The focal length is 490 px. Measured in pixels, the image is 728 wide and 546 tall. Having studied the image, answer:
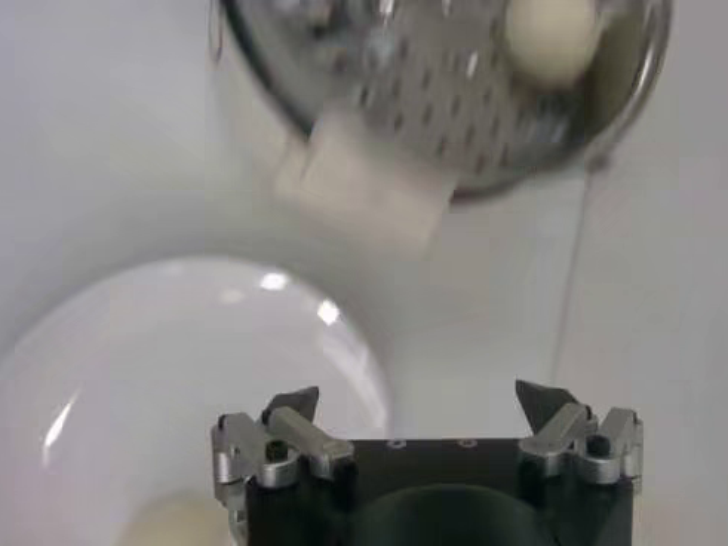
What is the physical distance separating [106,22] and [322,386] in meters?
0.34

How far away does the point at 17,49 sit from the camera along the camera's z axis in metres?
0.38

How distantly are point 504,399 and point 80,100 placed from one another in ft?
1.56

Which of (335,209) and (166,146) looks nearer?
(335,209)

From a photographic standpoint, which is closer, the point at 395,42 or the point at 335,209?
the point at 335,209

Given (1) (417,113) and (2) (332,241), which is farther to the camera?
(2) (332,241)

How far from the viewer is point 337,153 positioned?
25.4 cm

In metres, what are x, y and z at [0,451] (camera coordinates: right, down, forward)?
(-0.252, 0.125, 0.353)

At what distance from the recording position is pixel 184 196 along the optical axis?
41.4 cm

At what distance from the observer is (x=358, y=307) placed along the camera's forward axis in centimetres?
46.4

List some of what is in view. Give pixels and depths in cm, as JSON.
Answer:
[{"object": "plate", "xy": [143, 401], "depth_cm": 39.2}, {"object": "steamer", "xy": [409, 103], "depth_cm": 32.6}]

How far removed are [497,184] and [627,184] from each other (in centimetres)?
38.0

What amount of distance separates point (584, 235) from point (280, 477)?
517mm

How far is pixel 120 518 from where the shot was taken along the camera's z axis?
38.6cm

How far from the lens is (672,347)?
605 millimetres

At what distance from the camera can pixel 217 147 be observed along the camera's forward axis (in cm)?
42.4

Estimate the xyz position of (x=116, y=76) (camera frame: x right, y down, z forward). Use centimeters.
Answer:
(-19.4, -15.5, 40.0)

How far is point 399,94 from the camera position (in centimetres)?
32.4
